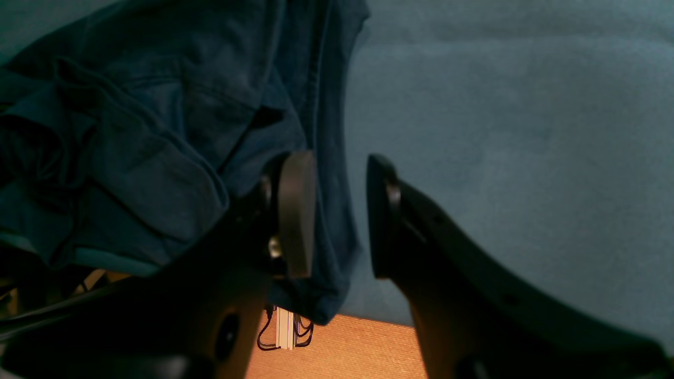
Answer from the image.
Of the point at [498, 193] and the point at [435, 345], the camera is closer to the point at [435, 345].
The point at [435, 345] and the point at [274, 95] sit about 15.0 centimeters from each other.
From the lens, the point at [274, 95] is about 17.1 centimeters away.
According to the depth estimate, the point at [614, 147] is 15.0 centimeters from the camera.
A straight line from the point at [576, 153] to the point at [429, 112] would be 8.0 centimeters long.
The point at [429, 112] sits 16.9 centimeters from the camera.
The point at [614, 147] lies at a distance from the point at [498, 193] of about 6.1 centimeters.
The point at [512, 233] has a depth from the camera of 16.1 centimeters.
